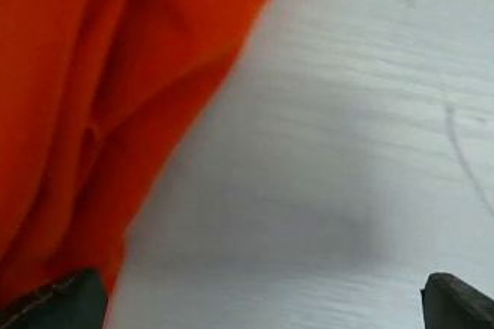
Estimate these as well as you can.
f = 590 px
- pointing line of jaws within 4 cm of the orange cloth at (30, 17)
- no
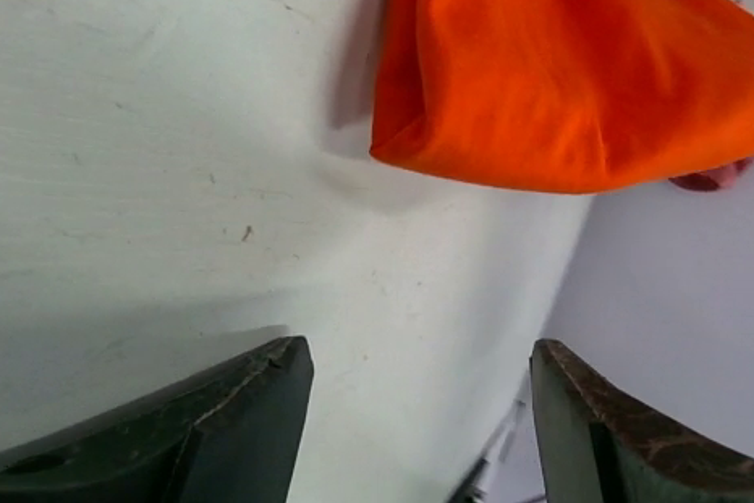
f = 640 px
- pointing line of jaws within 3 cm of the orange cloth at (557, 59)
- no
